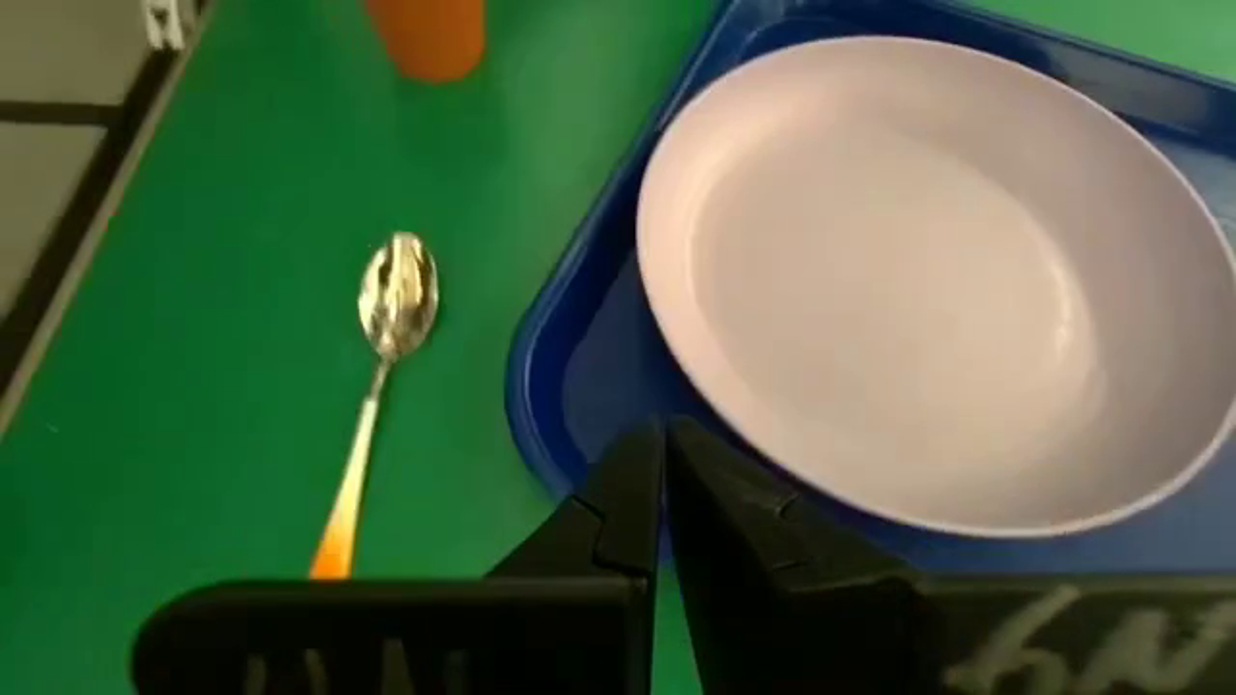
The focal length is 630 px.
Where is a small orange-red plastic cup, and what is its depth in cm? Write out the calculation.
Pixel: (431, 29)
Edge pixels: (383, 41), (483, 41)
Size in pixels = 483 - 383 = 100 px
Real size ≈ 5.3 cm
Distance from the camera = focal length · real size / size in pixels = 630 · 5.3 / 100 = 33.4 cm
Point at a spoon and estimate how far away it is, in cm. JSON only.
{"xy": [396, 300], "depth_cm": 26.8}
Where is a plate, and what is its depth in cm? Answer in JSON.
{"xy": [937, 257], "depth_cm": 29.3}
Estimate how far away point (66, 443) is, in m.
0.256
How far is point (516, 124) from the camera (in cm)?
33.5
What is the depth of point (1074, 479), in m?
0.232
